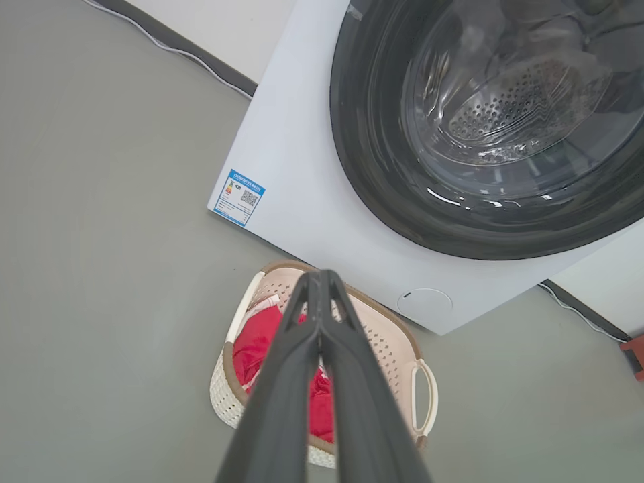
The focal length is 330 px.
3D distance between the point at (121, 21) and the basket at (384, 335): 1186 millimeters
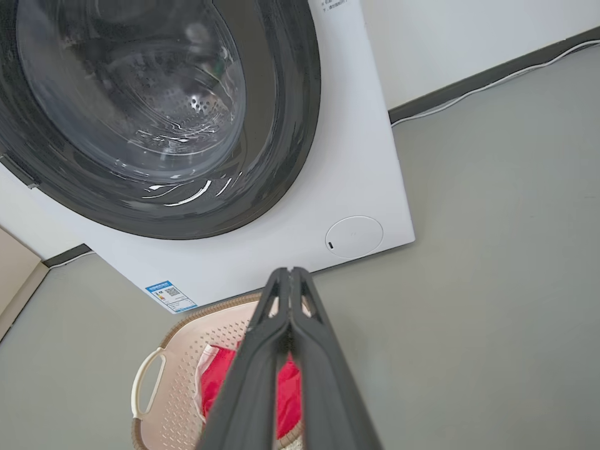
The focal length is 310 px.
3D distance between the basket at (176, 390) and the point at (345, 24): 619 millimeters
